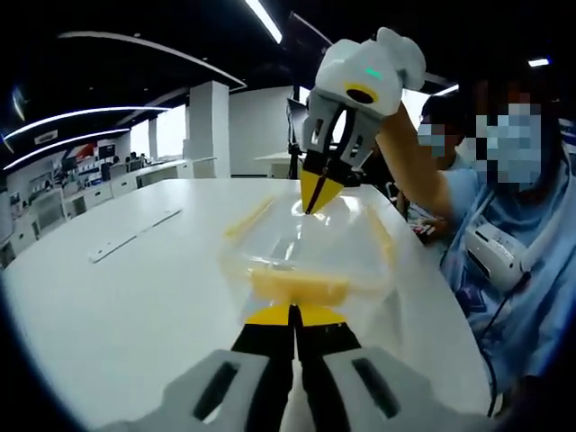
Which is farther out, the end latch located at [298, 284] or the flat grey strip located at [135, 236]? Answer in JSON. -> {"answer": "flat grey strip"}
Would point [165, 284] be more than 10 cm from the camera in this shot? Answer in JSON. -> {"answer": true}
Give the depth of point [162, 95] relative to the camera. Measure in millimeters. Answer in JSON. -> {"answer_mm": 3331}
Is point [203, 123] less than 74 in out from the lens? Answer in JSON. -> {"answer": false}
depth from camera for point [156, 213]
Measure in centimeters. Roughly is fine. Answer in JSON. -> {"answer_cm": 43}
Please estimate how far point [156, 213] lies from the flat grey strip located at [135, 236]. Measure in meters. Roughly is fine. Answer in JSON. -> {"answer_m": 0.14}
